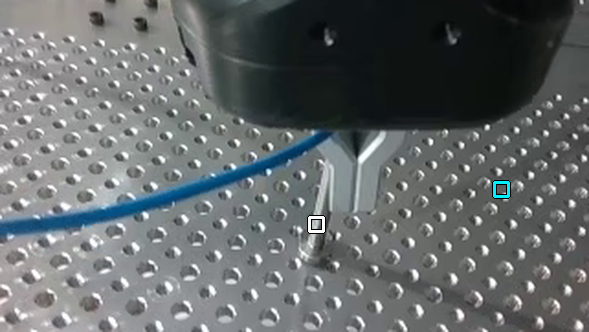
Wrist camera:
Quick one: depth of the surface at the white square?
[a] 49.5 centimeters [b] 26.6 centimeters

b

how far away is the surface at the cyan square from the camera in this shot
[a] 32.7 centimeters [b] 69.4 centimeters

a

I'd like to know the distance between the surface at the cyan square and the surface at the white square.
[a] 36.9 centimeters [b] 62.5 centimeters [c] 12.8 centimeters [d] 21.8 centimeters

c

